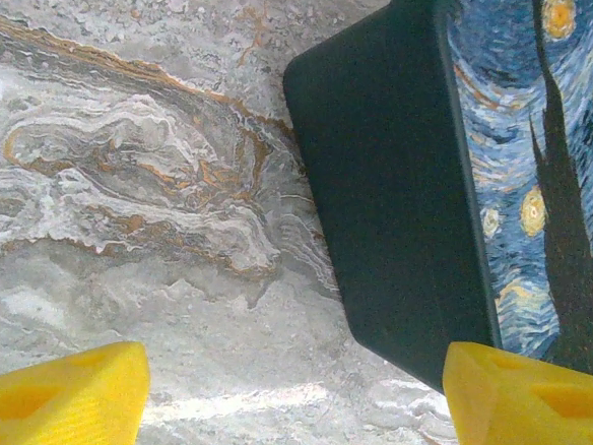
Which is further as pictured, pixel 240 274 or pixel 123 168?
pixel 240 274

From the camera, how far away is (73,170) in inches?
4.51

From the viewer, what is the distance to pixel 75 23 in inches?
4.35

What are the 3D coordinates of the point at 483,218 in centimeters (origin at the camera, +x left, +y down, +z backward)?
(-4.2, -0.1, -9.0)

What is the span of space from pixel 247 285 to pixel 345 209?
0.148 ft

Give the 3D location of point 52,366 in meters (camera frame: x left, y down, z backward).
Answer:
(0.048, 0.028, -0.077)

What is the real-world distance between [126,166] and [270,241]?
56 millimetres

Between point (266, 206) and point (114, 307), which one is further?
point (266, 206)

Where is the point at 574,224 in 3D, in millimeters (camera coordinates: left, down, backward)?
(-74, 0, -107)

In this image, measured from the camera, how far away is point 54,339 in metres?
0.117

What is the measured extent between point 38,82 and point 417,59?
101 millimetres

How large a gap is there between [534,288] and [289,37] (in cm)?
11.2

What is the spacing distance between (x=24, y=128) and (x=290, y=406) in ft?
0.442

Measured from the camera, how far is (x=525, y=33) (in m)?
0.090

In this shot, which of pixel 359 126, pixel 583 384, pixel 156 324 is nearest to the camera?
pixel 583 384

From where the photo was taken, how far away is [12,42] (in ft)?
0.341

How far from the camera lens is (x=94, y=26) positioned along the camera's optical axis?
4.45 inches

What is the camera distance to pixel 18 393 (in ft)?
0.232

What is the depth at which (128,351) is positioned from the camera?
84 millimetres

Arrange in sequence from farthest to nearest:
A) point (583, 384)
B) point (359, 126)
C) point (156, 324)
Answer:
1. point (156, 324)
2. point (359, 126)
3. point (583, 384)

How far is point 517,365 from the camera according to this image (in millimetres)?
78

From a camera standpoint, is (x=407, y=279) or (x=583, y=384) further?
(x=407, y=279)

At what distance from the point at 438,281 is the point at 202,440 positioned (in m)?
0.102
